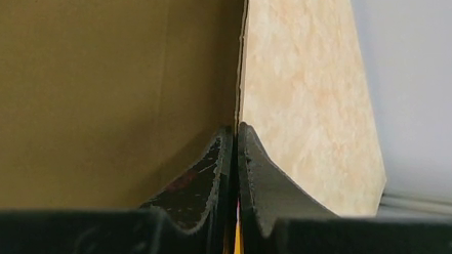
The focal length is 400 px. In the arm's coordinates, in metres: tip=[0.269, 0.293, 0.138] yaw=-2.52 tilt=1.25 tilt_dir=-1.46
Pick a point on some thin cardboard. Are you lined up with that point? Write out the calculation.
Thin cardboard: at (78, 65)
Spot straight below the gripper: (182, 131)
Offset right in the picture ≈ -0.018 m
Offset up in the picture ≈ 0.028 m
Picture right, in the arm's axes = (cos(yaw), sin(yaw)) = (cos(-2.52), sin(-2.52)) = (-0.813, -0.582)
Picture up, in the arm's axes = (-sin(yaw), cos(yaw)) = (0.582, -0.813)
Move = offset right × picture right + offset up × picture up = -0.018 × (-0.813, -0.582) + 0.028 × (0.582, -0.813) = (0.031, -0.012) m
Target = tip + move = (0.269, 0.293) + (0.031, -0.012) = (0.300, 0.281) m
Length of the move = √(0.031² + (-0.012)²) = 0.033 m
Lined up (within 0.02 m)? 0.033 ≥ 0.02, so no
